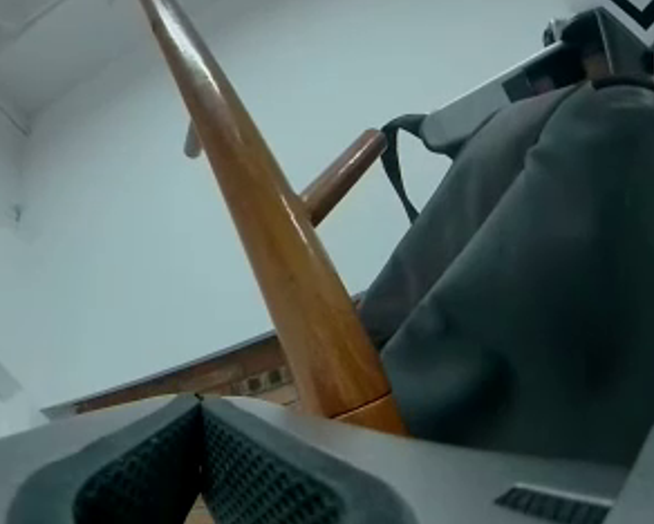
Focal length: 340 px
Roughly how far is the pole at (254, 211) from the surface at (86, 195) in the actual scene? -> 131.3 cm
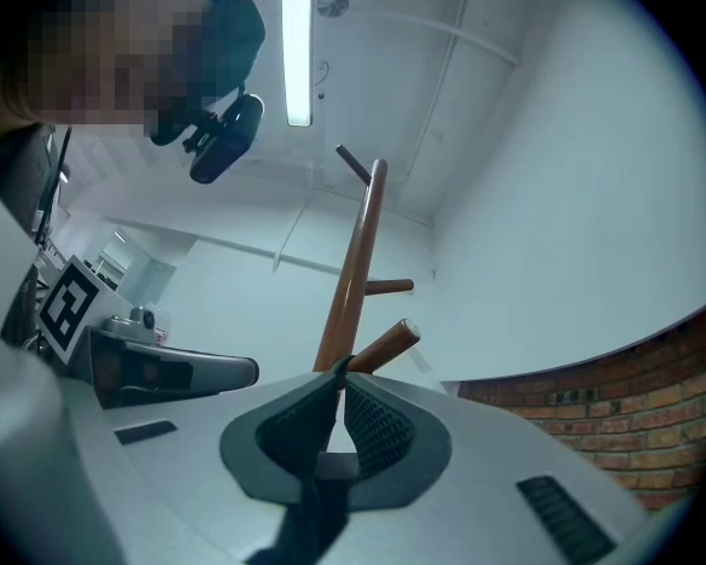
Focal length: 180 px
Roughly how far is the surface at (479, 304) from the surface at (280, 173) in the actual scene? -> 246.2 cm
